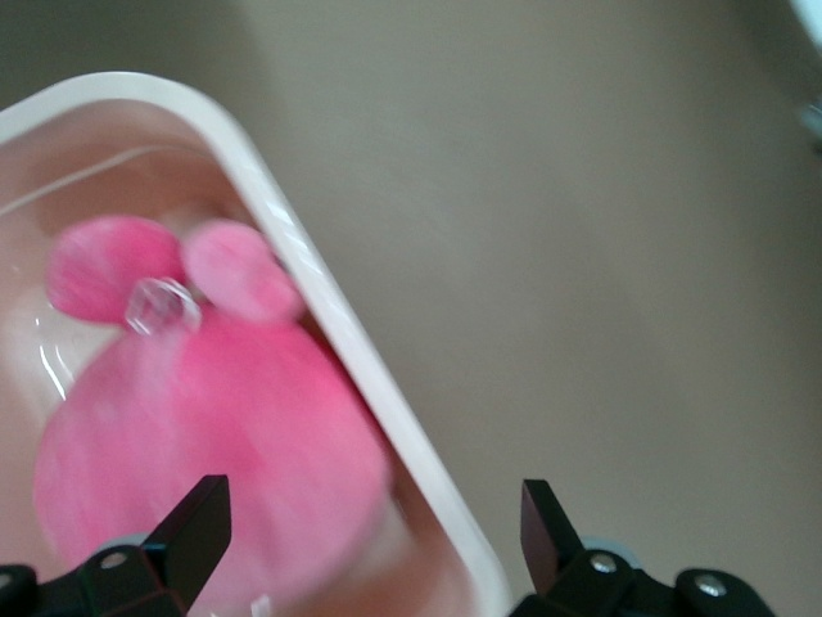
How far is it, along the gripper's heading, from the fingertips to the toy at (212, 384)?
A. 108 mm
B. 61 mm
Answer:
B. 61 mm
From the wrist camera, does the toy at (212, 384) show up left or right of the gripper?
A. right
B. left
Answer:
B. left
